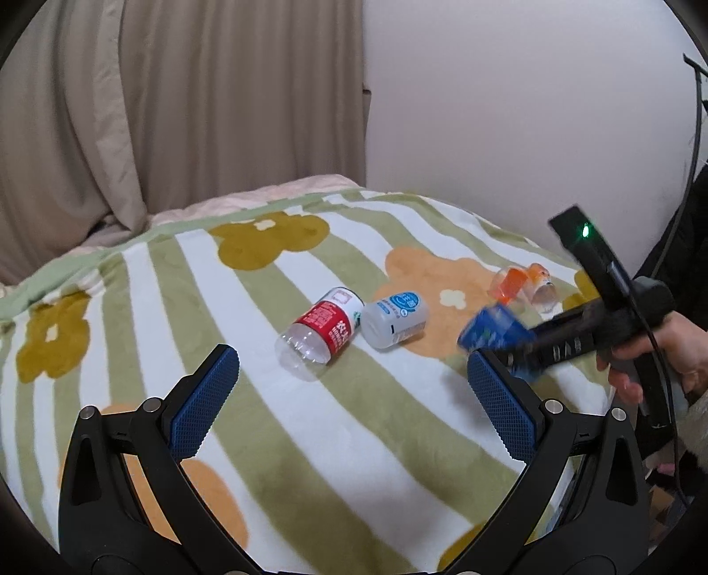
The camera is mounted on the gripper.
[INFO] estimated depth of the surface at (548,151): 56.4cm
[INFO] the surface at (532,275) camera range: 43.2cm
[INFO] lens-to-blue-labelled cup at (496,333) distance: 22.7cm
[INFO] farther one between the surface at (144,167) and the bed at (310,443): the surface at (144,167)
